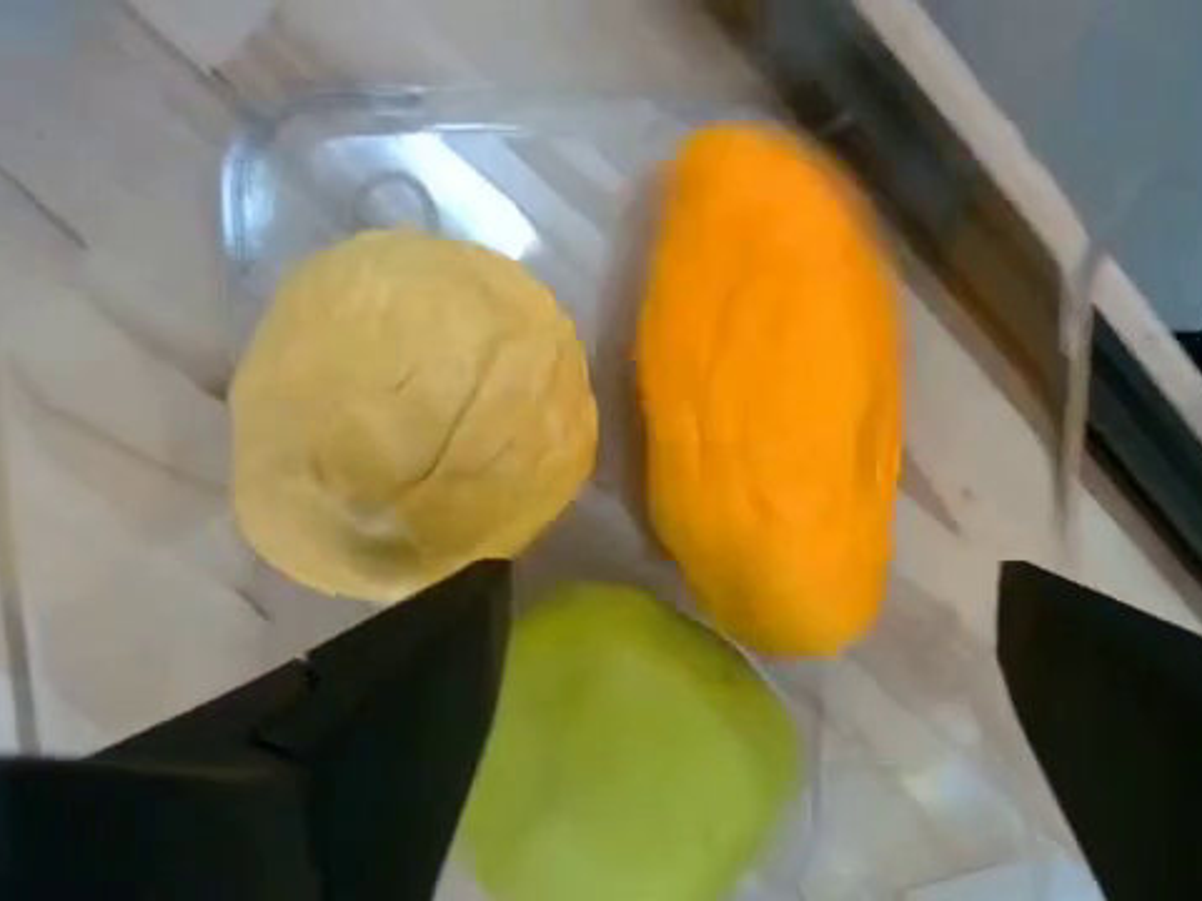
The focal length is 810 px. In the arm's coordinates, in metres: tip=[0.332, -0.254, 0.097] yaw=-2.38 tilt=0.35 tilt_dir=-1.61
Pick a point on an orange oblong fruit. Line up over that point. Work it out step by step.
Orange oblong fruit: pixel (770, 376)
Going straight down, the gripper lands at: (651, 509)
Gap right in the picture: about 0.022 m
Gap up in the picture: about 0.027 m
Picture right, in the arm's axes = (cos(yaw), sin(yaw)) = (cos(-2.38), sin(-2.38)) = (-0.724, -0.690)
Picture up, in the arm's axes = (-sin(yaw), cos(yaw)) = (0.690, -0.724)
Move = gap right * picture right + gap up * picture up = 0.022 * (-0.724, -0.690) + 0.027 * (0.690, -0.724) = (0.003, -0.035) m
Target = tip + move = (0.332, -0.254) + (0.003, -0.035) = (0.335, -0.289) m
Distance to move = sqrt(0.003^2 + (-0.035)^2) = 0.035 m
Already lined up (within 0.02 m)? 0.035 >= 0.02, so no
